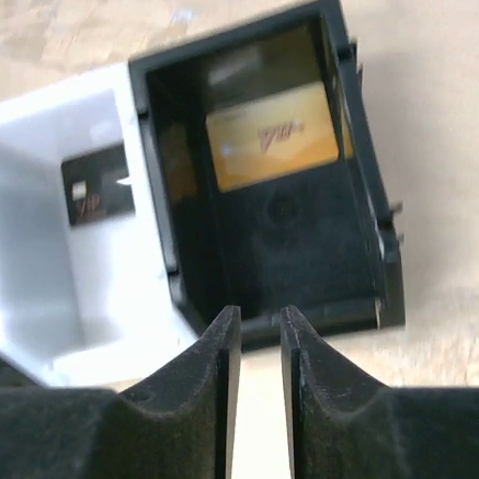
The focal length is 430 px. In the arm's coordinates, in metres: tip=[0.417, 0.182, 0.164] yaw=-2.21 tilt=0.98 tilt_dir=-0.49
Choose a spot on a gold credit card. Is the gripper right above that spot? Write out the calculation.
Gold credit card: pixel (274, 136)
Spot straight below the gripper: (309, 307)
Offset right in the image ≈ -0.023 m
Offset up in the image ≈ 0.116 m
Image right, in the arm's axes = (cos(yaw), sin(yaw)) = (cos(-2.21), sin(-2.21)) = (-0.597, -0.803)
Image up, in the arm's axes = (-sin(yaw), cos(yaw)) = (0.803, -0.597)
Move = offset right × image right + offset up × image up = -0.023 × (-0.597, -0.803) + 0.116 × (0.803, -0.597) = (0.107, -0.051) m
Goal = tip + move = (0.417, 0.182) + (0.107, -0.051) = (0.524, 0.131) m
Length of the move = √(0.107² + (-0.051)²) = 0.119 m
Lined up (within 0.02 m)? 0.119 ≥ 0.02, so no
